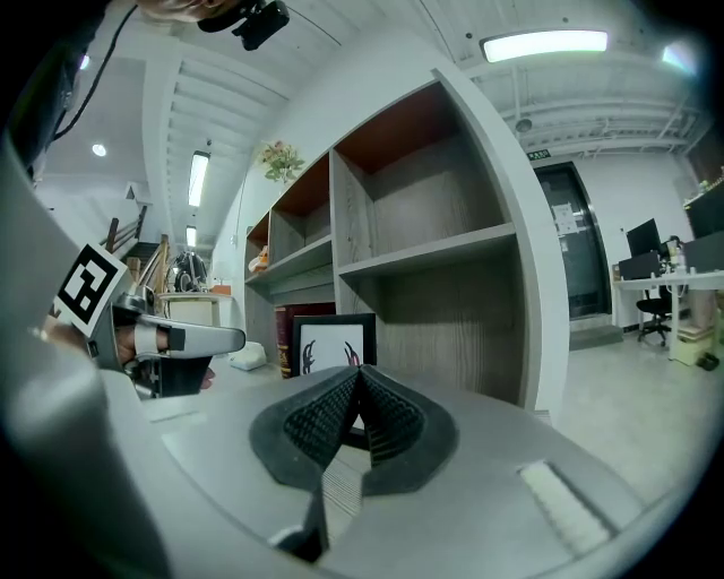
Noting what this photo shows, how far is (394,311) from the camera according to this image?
353 mm

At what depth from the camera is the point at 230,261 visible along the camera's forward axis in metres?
1.58

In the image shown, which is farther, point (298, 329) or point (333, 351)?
point (298, 329)

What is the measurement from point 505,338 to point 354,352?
23.8cm

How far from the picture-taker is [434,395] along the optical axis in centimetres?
6.6

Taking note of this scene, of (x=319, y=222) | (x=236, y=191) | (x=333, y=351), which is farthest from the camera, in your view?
(x=236, y=191)

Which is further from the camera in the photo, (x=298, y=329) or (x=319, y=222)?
(x=319, y=222)

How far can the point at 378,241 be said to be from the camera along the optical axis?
1.250ft

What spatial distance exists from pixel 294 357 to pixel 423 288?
26.8cm

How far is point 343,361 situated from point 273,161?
2.267 feet

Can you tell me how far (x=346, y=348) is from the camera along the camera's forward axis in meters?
0.24

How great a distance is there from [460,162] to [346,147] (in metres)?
0.23

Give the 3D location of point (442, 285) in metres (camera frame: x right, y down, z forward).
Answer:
(0.145, 0.003, 0.291)

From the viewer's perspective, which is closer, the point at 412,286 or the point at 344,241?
the point at 344,241

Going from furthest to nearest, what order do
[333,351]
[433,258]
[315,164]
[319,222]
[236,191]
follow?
1. [236,191]
2. [319,222]
3. [315,164]
4. [333,351]
5. [433,258]

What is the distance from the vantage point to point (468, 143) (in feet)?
0.81

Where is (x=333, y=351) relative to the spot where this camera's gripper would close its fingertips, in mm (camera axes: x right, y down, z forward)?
(-37, 50, 143)

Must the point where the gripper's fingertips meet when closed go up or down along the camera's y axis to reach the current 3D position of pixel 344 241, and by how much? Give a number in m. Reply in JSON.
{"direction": "up", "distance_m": 0.129}

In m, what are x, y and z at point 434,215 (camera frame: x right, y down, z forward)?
(0.139, -0.131, 0.300)

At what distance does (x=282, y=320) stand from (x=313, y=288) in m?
0.22

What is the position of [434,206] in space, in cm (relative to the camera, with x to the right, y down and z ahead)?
(14.1, -15.0, 30.0)

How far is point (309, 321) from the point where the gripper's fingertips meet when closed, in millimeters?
191

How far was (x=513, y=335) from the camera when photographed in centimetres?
20.9

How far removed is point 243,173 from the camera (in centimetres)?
168.6

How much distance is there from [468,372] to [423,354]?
9.0cm

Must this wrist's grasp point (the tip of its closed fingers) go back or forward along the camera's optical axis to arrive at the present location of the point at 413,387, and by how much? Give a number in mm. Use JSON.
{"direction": "back", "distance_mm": 32}

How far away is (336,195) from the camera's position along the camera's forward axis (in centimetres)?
29.7
